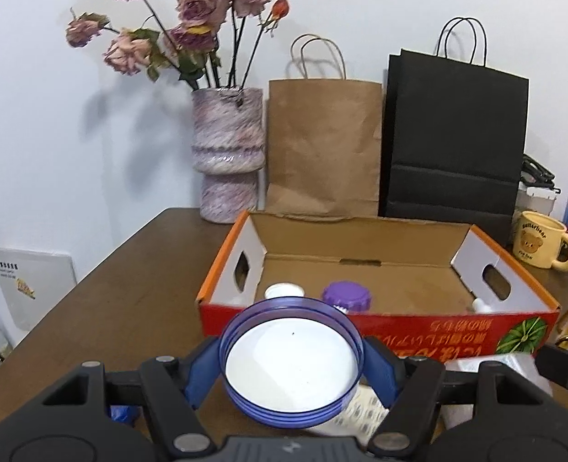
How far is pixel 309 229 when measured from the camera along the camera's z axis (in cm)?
46.0

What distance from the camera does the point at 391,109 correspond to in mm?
537

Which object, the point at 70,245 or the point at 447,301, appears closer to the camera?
the point at 447,301

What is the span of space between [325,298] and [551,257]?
0.437m

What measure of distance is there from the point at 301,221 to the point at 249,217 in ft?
0.227

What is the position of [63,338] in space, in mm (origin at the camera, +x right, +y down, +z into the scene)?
(-234, 108, 292)

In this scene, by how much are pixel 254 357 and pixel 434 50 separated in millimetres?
654

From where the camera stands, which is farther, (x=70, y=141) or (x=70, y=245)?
(x=70, y=245)

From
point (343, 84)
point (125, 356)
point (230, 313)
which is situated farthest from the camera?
point (343, 84)

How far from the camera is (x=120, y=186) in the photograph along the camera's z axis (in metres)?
0.728

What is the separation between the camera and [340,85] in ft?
1.822

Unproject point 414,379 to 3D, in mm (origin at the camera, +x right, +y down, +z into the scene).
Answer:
(37, 42, 85)

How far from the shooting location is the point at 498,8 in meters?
0.489

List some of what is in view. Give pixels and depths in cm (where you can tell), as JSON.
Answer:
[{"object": "purple cap", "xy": [347, 294], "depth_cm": 36.0}, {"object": "black paper bag", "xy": [452, 141], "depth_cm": 51.2}, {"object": "white cap", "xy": [284, 292]}, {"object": "brown paper bag", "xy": [322, 146], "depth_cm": 58.6}, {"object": "red cardboard box", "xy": [432, 333], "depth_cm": 24.5}]

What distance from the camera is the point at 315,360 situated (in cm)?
13.9

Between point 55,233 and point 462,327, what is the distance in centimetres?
96.1

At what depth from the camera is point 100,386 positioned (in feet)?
0.248

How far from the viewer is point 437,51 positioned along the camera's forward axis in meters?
0.542
